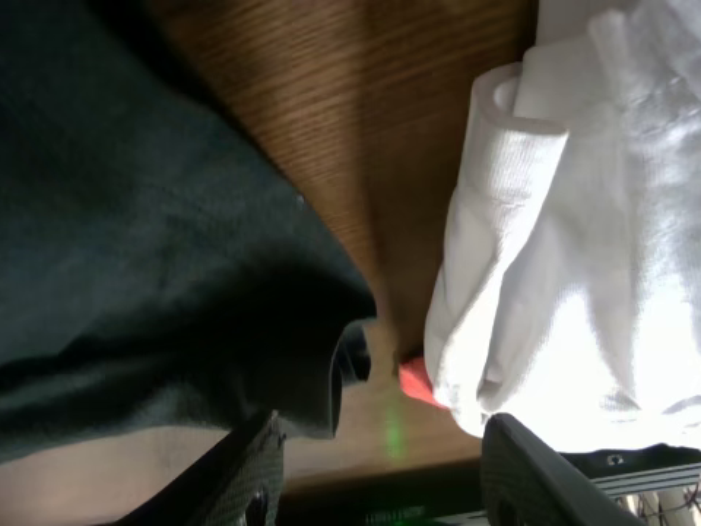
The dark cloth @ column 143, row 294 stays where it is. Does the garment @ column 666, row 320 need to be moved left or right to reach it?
Left.
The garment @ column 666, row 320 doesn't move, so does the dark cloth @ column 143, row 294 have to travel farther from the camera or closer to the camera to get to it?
Closer.
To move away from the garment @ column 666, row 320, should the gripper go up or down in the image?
Down.
